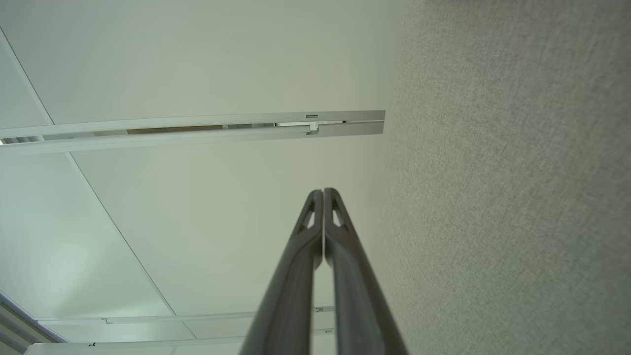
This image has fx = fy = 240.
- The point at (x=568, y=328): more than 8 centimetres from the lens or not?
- Yes
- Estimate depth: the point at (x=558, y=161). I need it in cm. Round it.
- Depth: 12 centimetres.
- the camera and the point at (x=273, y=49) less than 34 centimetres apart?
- No
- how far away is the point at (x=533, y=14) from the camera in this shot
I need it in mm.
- Looks like 129 millimetres.
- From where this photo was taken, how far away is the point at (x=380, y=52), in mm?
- Estimated at 628 millimetres.
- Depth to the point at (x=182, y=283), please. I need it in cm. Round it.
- 108 centimetres or so.
